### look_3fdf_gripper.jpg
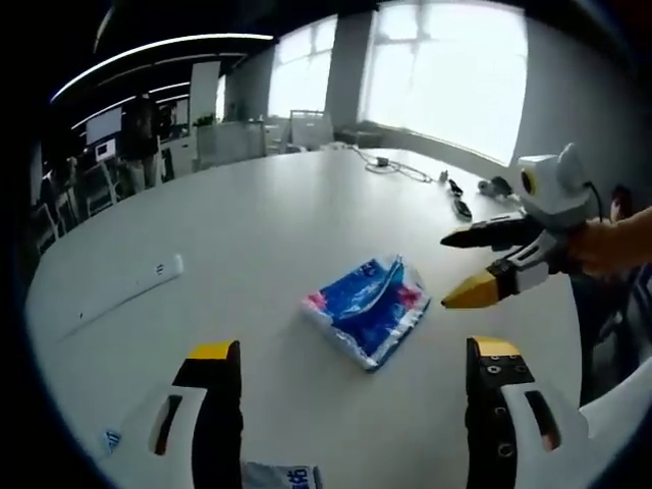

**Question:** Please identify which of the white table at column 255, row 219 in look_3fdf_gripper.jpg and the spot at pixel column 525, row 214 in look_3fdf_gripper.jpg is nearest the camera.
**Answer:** The spot at pixel column 525, row 214 in look_3fdf_gripper.jpg

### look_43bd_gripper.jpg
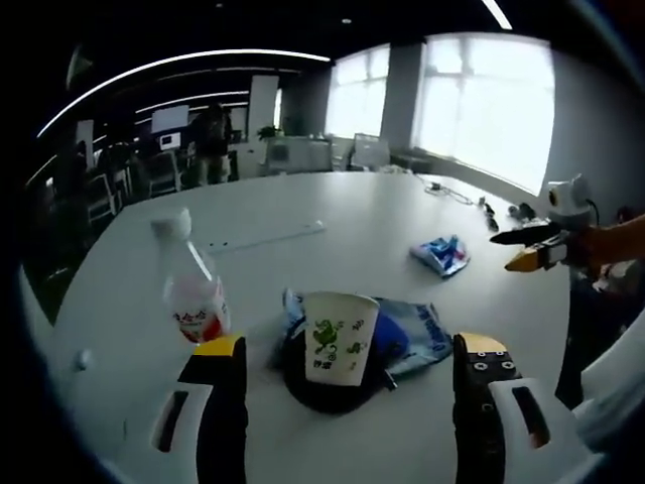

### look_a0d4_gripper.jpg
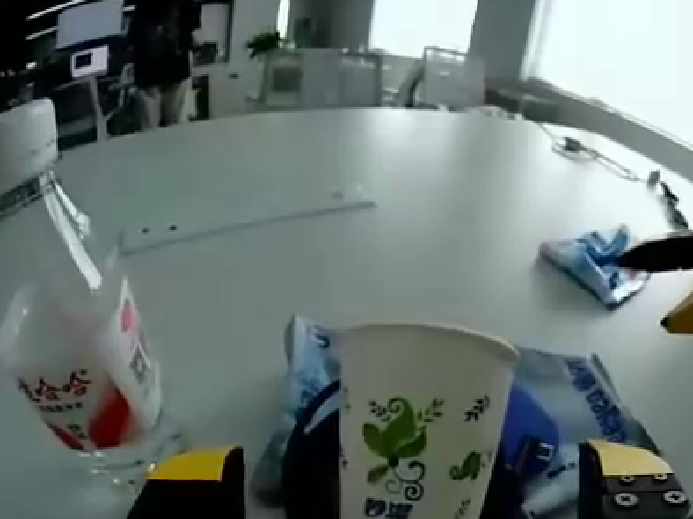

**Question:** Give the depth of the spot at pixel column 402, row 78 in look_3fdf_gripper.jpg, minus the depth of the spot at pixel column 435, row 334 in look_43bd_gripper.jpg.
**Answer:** 143.2 centimeters

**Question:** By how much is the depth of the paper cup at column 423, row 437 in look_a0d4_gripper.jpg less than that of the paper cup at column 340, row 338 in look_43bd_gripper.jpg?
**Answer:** 5.9 centimeters

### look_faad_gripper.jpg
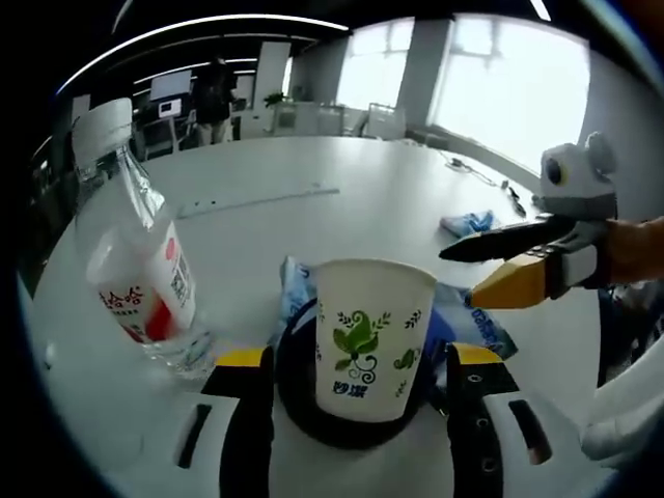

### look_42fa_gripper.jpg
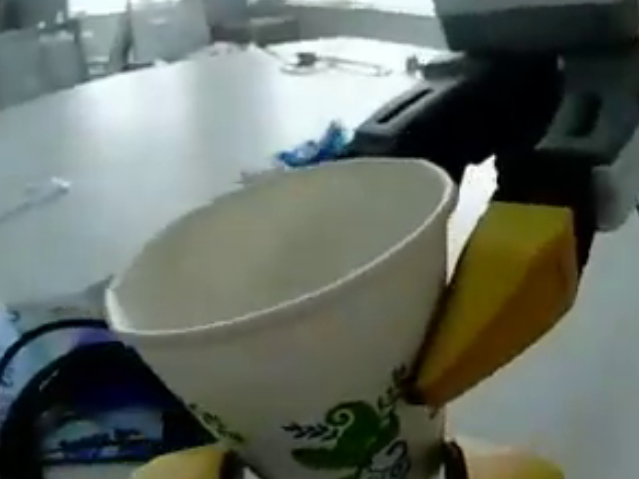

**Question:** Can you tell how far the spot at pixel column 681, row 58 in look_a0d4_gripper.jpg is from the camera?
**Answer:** Approx. 122.4 centimeters

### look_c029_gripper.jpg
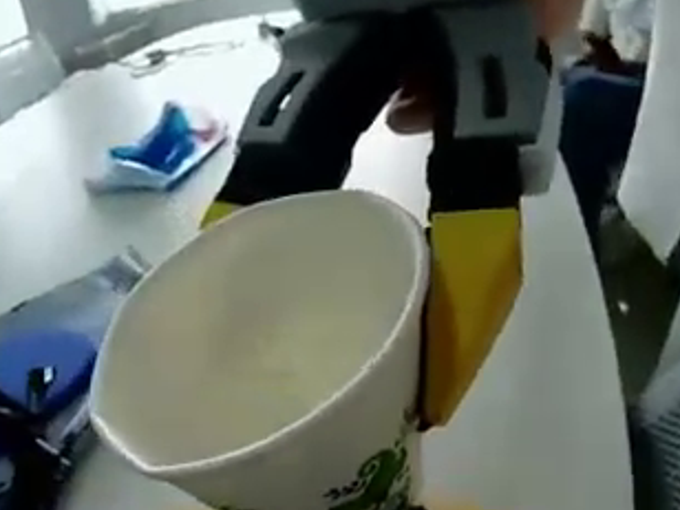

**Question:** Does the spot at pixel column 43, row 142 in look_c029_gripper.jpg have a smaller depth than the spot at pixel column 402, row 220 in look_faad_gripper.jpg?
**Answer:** No

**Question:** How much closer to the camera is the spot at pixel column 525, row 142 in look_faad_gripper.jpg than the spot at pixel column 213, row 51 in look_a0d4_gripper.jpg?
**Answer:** 312.8 centimeters

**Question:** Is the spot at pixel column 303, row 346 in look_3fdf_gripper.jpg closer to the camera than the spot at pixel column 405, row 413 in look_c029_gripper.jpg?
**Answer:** No

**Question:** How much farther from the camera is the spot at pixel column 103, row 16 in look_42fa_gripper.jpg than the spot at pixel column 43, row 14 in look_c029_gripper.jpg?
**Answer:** 110.0 centimeters

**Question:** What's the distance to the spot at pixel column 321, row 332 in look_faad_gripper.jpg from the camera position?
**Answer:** Approx. 10.8 centimeters

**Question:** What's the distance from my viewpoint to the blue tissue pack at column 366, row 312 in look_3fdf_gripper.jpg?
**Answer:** Approx. 20.7 centimeters

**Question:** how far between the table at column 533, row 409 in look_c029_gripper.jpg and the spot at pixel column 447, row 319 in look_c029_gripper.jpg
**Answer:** Approx. 10.3 centimeters

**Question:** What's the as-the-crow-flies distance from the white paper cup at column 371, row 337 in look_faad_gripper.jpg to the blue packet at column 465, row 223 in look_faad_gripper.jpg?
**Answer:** Approx. 29.9 centimeters

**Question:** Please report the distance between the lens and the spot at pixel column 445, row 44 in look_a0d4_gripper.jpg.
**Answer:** Approx. 299.5 centimeters

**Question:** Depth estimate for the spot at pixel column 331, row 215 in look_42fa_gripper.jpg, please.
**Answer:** Approx. 12.3 centimeters

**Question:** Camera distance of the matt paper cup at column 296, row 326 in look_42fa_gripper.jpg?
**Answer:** Approx. 7.2 centimeters

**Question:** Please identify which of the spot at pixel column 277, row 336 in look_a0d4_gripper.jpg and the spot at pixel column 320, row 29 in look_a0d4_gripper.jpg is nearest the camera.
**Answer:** The spot at pixel column 277, row 336 in look_a0d4_gripper.jpg

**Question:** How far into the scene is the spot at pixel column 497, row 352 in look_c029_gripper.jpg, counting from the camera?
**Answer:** Approx. 19.5 centimeters

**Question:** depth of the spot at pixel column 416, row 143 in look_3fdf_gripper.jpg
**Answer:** Approx. 187.5 centimeters

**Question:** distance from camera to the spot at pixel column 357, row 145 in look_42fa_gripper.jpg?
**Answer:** Approx. 15.7 centimeters

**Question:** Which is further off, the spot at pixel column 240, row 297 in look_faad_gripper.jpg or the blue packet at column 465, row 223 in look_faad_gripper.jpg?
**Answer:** The blue packet at column 465, row 223 in look_faad_gripper.jpg

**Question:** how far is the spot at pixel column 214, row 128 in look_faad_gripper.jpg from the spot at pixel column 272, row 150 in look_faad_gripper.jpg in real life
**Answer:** Approx. 205.6 centimeters

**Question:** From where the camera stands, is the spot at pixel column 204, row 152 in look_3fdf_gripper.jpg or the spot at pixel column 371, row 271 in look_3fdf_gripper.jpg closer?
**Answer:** The spot at pixel column 371, row 271 in look_3fdf_gripper.jpg

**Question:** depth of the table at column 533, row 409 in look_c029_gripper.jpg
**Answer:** Approx. 16.9 centimeters

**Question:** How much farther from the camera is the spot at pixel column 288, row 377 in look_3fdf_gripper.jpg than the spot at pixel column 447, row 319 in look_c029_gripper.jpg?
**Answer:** 7.3 centimeters

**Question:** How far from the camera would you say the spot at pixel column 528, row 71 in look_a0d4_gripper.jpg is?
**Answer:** Approx. 224.4 centimeters

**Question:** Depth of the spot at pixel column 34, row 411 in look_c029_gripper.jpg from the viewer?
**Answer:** Approx. 15.8 centimeters

